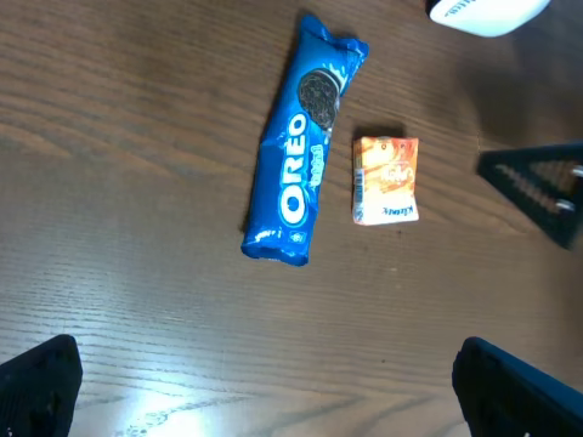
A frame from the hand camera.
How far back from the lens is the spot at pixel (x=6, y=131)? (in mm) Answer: Roughly 265 mm
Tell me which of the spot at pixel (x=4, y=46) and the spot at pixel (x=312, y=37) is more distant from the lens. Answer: The spot at pixel (x=312, y=37)
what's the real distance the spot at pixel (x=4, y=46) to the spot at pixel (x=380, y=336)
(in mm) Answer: Roughly 391 mm
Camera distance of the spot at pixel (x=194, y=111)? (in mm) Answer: Roughly 309 mm
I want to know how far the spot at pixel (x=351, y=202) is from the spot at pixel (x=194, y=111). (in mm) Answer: Roughly 158 mm
